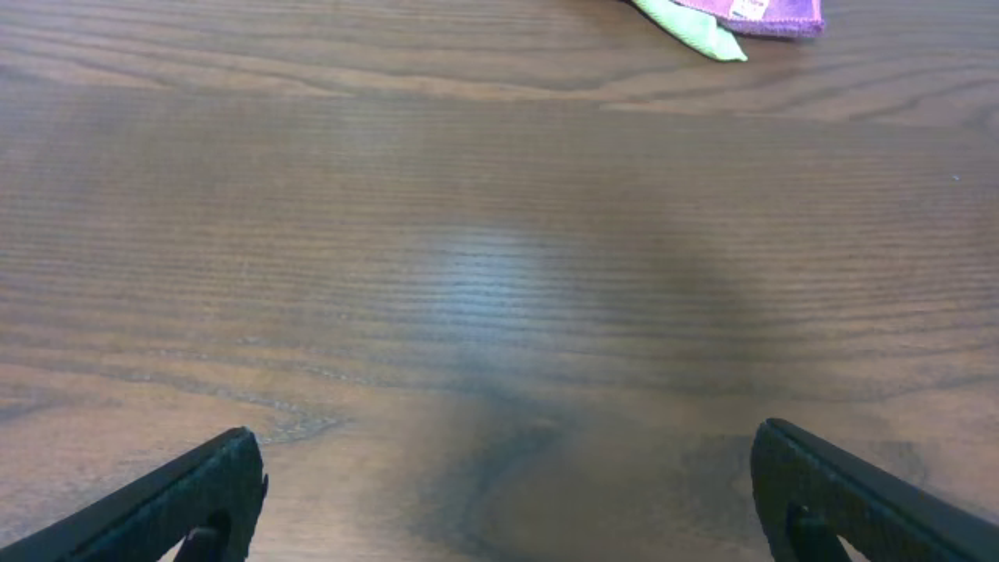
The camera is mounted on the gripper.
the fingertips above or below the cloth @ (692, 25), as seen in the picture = below
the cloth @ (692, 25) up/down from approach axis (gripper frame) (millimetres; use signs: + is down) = -85
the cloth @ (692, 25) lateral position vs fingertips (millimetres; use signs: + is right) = 120
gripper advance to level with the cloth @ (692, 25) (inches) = 10.9
